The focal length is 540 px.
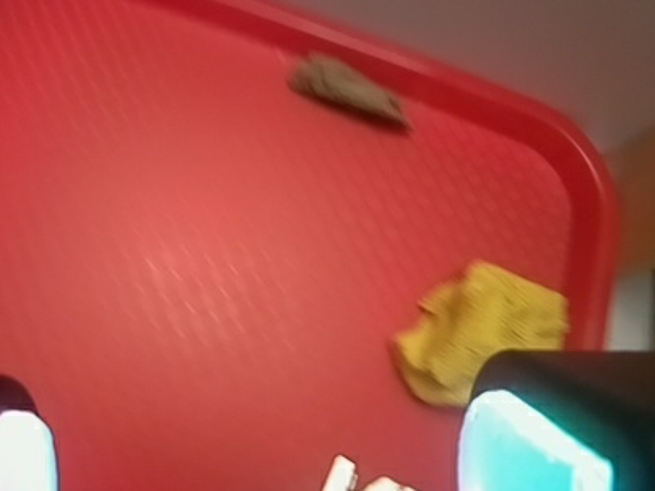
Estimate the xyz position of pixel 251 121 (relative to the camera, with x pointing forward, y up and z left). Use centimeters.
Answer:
(28.9, 6.8, 4.0)

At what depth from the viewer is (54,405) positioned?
223 millimetres

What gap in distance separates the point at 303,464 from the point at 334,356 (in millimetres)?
51

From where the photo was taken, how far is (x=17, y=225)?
23.4 centimetres

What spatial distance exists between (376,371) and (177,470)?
104 mm

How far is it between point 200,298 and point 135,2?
174 millimetres

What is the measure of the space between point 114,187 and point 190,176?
0.129ft

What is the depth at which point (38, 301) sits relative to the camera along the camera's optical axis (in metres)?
0.230

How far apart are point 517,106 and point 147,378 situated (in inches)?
9.87

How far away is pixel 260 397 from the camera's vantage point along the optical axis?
0.253 m

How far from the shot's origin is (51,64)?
0.850 feet

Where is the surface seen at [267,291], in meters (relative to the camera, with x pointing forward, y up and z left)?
(0.267, -0.023, 0.029)

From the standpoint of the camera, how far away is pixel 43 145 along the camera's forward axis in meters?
0.248

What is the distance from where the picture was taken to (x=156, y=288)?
9.87 inches

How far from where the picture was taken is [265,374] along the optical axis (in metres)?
0.257

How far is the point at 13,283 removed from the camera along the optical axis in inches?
8.98

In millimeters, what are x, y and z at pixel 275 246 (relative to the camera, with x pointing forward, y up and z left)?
(274, -1, 26)

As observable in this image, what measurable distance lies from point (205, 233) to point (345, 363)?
9.3 centimetres
